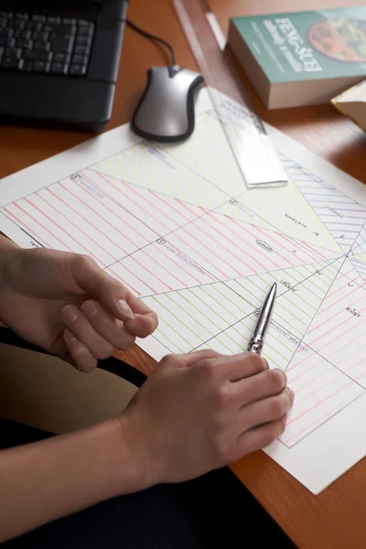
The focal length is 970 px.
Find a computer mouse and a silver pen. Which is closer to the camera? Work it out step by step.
Computer mouse: at (167, 104), depth ≈ 118.2 cm
Silver pen: at (263, 322), depth ≈ 96.3 cm
Depths: 96.3 < 118.2
Closer to the camera: silver pen
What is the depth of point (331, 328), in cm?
97.1
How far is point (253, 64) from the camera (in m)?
1.219
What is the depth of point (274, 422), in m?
0.893
